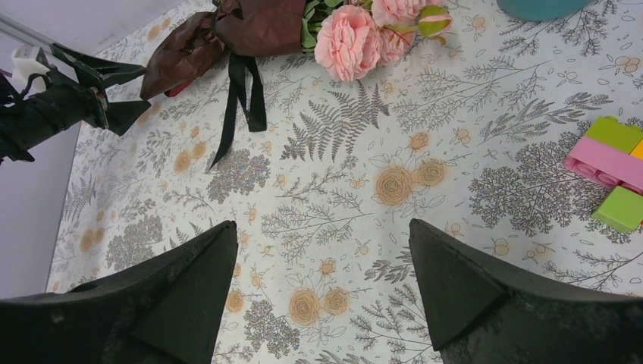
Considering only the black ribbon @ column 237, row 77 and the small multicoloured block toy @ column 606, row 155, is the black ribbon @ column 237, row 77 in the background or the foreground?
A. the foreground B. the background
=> B.
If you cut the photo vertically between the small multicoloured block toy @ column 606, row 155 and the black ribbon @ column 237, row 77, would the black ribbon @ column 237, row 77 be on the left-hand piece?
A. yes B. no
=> A.
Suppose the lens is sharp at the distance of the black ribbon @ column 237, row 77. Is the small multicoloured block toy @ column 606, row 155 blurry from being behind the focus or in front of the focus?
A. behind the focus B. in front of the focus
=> B.
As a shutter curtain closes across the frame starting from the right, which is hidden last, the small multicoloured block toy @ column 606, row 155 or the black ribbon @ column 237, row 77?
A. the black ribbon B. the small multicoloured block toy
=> A.
